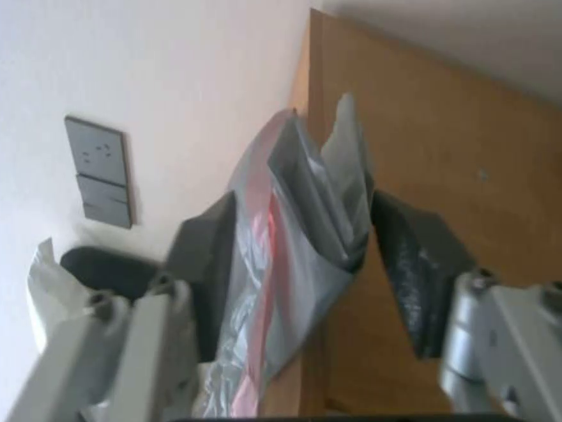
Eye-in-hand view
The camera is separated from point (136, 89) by 0.439 m.
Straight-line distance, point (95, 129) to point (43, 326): 0.323 m.
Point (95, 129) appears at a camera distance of 0.479 m.
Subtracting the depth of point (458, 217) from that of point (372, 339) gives -0.069 m.
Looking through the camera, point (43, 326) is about 0.580 m away.
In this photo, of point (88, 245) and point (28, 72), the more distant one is point (88, 245).
